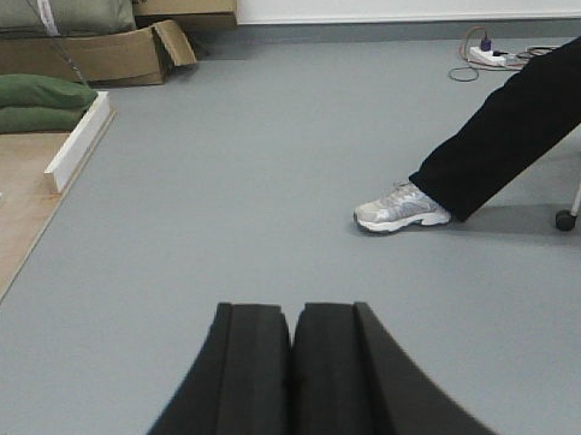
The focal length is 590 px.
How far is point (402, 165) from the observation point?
2.015m

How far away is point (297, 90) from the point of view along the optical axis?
2581mm

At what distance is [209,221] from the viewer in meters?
1.762

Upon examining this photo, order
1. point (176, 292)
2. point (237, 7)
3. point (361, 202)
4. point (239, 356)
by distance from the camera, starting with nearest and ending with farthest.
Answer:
point (239, 356) < point (176, 292) < point (361, 202) < point (237, 7)

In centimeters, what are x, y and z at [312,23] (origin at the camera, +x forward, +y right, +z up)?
(303.5, 11.1, 100.1)

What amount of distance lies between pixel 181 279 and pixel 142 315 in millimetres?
147

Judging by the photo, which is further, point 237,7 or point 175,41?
point 237,7

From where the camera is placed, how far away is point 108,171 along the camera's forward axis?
2026mm

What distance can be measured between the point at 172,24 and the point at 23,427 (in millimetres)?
1996

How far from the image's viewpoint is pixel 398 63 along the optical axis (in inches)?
111.68

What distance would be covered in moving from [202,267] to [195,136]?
0.789 meters

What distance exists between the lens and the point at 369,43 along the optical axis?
308.3 centimetres

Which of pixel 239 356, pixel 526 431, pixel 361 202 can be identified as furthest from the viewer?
pixel 361 202

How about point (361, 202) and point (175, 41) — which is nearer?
point (361, 202)

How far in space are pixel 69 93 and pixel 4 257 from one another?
78.9cm

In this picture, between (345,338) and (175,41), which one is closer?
(345,338)

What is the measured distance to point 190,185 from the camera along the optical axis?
193.3 centimetres

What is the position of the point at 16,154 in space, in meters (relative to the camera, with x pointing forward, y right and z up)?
(2.105, -0.962, 0.223)

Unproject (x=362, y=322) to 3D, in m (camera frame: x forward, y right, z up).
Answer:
(0.129, 0.015, -0.022)

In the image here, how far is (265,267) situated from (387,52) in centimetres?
178.2

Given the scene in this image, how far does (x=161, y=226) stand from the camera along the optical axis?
5.721ft

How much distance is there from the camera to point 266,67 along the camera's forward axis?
2.814 meters

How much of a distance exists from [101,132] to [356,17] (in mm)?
1491
